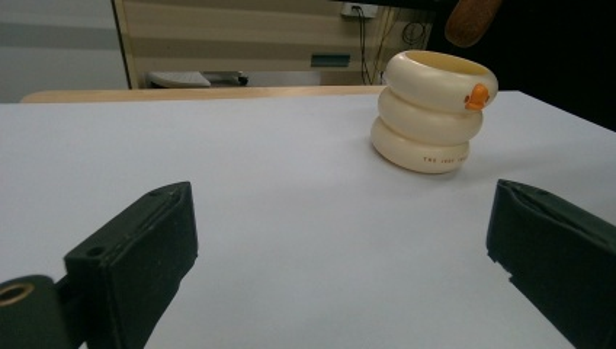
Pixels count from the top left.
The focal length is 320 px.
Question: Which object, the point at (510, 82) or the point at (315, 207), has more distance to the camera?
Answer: point at (510, 82)

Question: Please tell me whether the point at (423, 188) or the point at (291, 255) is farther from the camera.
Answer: point at (423, 188)

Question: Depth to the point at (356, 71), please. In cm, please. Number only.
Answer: 165.1

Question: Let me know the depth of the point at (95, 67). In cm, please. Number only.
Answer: 116.8

